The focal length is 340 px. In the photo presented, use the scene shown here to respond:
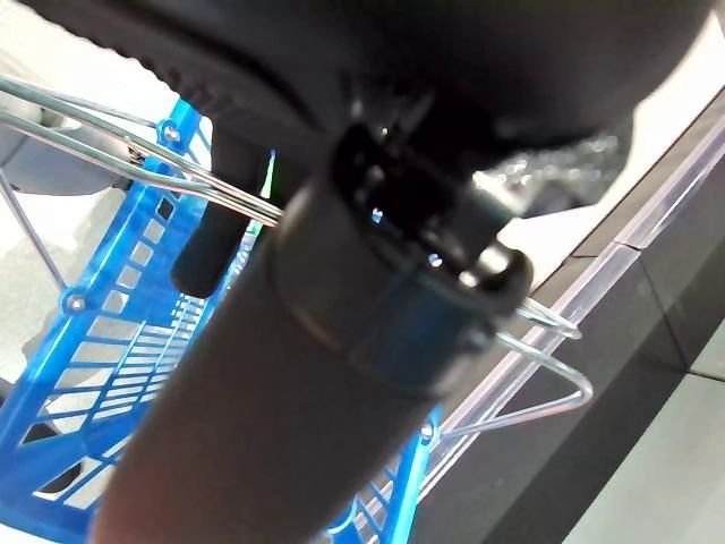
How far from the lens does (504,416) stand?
1.605 feet

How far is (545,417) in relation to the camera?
1.711 feet

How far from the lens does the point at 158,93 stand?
0.455 metres

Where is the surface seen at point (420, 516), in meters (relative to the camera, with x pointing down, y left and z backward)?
(0.301, -0.071, -0.445)

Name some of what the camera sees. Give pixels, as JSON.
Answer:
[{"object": "wire handle", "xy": [100, 121]}]

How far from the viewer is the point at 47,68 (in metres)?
0.407

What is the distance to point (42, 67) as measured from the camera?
0.406 meters

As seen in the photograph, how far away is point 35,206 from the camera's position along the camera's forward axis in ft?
1.270

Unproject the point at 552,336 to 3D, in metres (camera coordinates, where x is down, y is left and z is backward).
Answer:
(0.075, -0.291, -0.532)

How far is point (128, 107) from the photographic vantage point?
0.445 m

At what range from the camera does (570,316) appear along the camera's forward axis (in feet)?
1.789
